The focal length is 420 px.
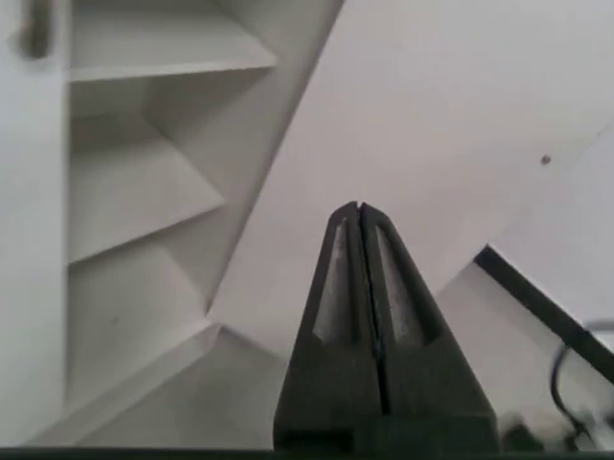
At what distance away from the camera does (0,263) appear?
0.616 ft

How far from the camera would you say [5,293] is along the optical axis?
198 millimetres

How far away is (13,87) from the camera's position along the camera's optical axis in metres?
0.153

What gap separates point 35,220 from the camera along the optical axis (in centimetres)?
19.0

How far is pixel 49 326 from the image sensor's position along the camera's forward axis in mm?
233

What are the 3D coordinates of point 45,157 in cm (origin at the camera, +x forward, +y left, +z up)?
(17.7, 10.9, 3.0)

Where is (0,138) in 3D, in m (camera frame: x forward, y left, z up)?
(0.159, 0.114, 0.034)

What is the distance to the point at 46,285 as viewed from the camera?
0.215m

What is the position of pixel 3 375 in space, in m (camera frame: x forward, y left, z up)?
(0.226, 0.162, -0.078)

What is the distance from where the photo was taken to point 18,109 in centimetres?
15.8

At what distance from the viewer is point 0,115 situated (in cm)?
15.4

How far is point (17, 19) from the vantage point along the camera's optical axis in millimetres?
142
